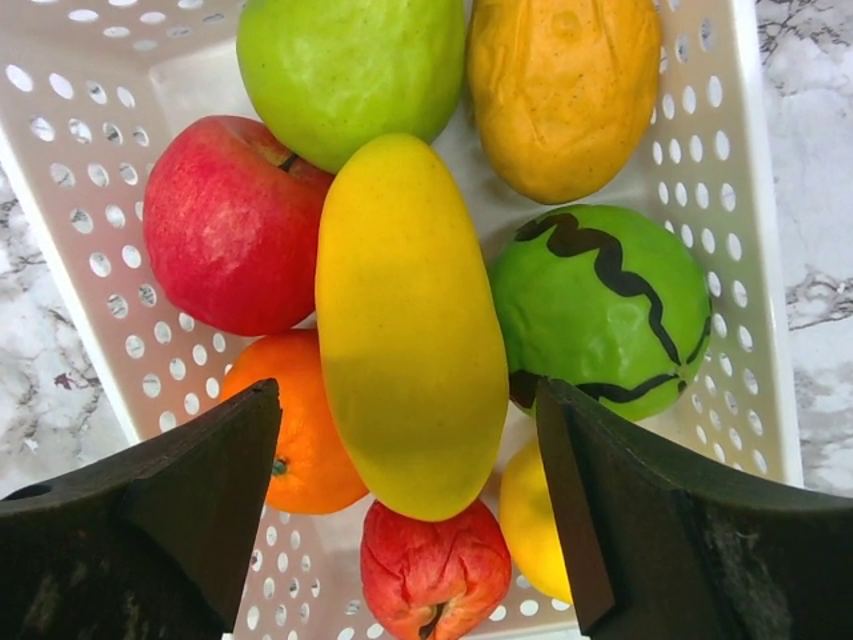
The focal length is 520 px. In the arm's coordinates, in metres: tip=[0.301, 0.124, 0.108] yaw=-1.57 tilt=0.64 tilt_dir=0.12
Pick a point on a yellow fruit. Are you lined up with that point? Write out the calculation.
Yellow fruit: pixel (407, 320)
Where the gripper would land if lowered straight down: (410, 392)
Offset right in the image ≈ 0.001 m
Offset up in the image ≈ 0.022 m
Image right, in the arm's axes = (cos(yaw), sin(yaw)) = (cos(-1.57), sin(-1.57)) = (0.001, -1.000)
Image up, in the arm's axes = (-sin(yaw), cos(yaw)) = (1.000, 0.001)
Move = offset right · image right + offset up · image up = 0.001 · (0.001, -1.000) + 0.022 · (1.000, 0.001) = (0.022, -0.001) m
Goal = tip + move = (0.301, 0.124) + (0.022, -0.001) = (0.323, 0.123) m
Length of the move = √(0.022² + (-0.001)²) = 0.022 m
Lined up (within 0.02 m)? 0.022 ≥ 0.02, so no
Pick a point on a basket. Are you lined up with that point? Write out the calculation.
Basket: pixel (104, 79)
Where the gripper would land if lowered straight down: (410, 392)
Offset right in the image ≈ -0.119 m
Offset up in the image ≈ 0.100 m
Image right, in the arm's axes = (cos(yaw), sin(yaw)) = (cos(-1.57), sin(-1.57)) = (0.001, -1.000)
Image up, in the arm's axes = (-sin(yaw), cos(yaw)) = (1.000, 0.001)
Move = offset right · image right + offset up · image up = -0.119 · (0.001, -1.000) + 0.100 · (1.000, 0.001) = (0.100, 0.119) m
Goal = tip + move = (0.301, 0.124) + (0.100, 0.119) = (0.401, 0.243) m
Length of the move = √(0.100² + 0.119²) = 0.155 m
Lined up (within 0.02 m)? 0.155 ≥ 0.02, so no
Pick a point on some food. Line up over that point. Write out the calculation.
Food: pixel (433, 576)
Where the gripper would land if lowered straight down: (410, 392)
Offset right in the image ≈ 0.002 m
Offset up in the image ≈ -0.090 m
Image right, in the arm's axes = (cos(yaw), sin(yaw)) = (cos(-1.57), sin(-1.57)) = (0.001, -1.000)
Image up, in the arm's axes = (-sin(yaw), cos(yaw)) = (1.000, 0.001)
Move = offset right · image right + offset up · image up = 0.002 · (0.001, -1.000) + (-0.090) · (1.000, 0.001) = (-0.090, -0.002) m
Goal = tip + move = (0.301, 0.124) + (-0.090, -0.002) = (0.211, 0.122) m
Length of the move = √((-0.090)² + (-0.002)²) = 0.090 m
Lined up already (within 0.02 m)? 0.090 ≥ 0.02, so no
